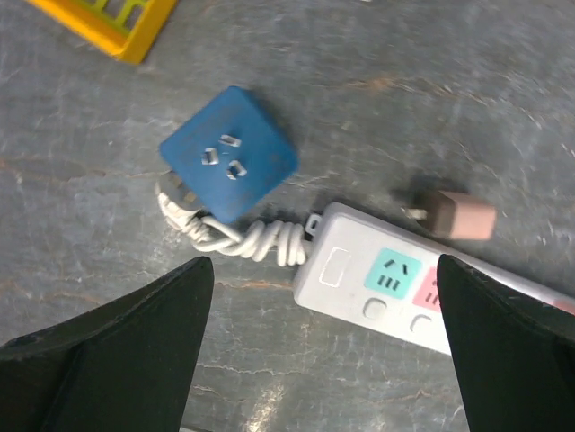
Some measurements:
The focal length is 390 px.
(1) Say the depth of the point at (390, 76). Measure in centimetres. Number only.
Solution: 27.0
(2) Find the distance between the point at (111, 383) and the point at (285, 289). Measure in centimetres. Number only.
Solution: 23.8
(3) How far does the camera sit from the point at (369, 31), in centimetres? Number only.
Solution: 26.2
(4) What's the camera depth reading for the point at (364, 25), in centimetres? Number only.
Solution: 26.0
